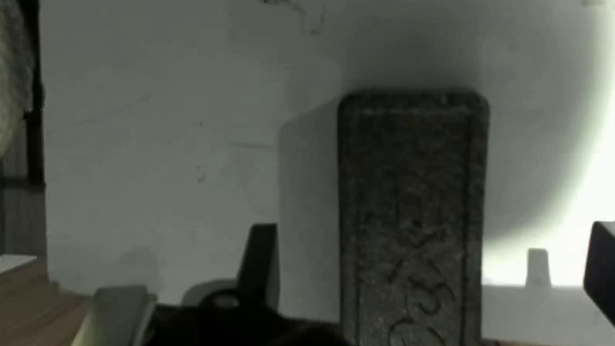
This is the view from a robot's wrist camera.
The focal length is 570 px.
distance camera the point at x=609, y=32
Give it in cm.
~19.4 cm

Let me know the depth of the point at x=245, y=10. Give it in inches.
~8.7 in

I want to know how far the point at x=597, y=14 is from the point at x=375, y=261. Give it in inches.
~4.5 in

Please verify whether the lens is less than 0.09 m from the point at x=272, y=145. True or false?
false

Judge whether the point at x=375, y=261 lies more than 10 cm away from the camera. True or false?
true

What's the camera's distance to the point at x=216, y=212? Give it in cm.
~23.3 cm

